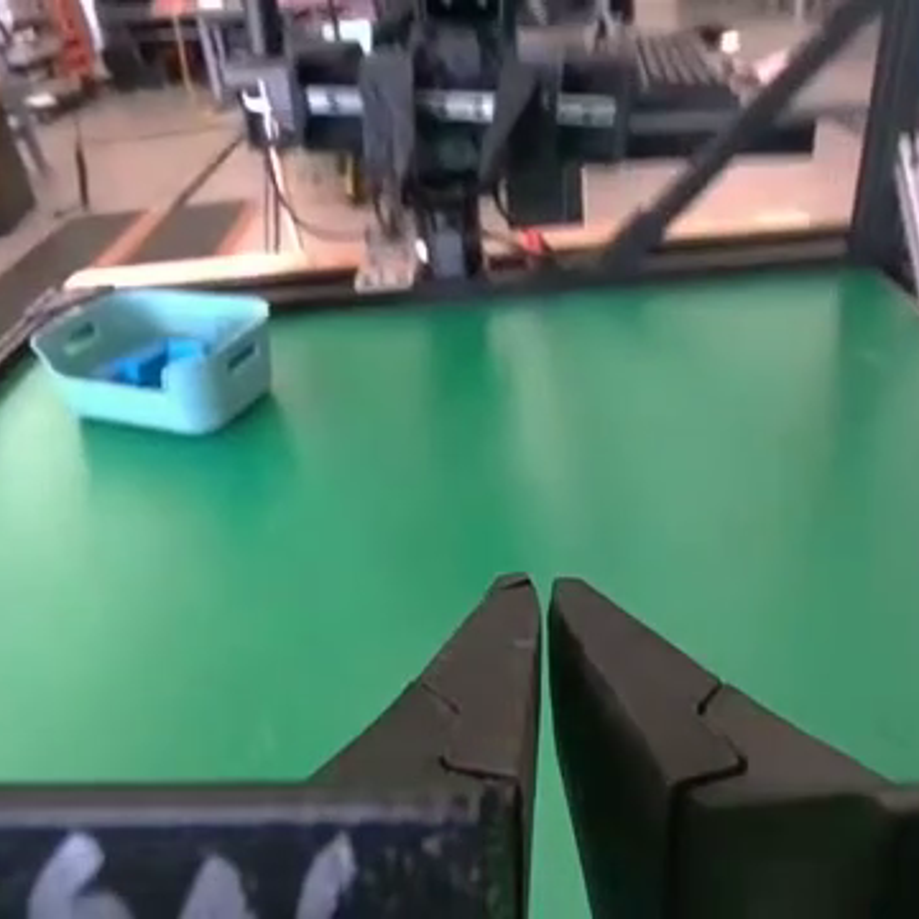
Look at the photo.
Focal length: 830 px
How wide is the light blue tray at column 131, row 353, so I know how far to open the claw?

Approximately 171 mm.

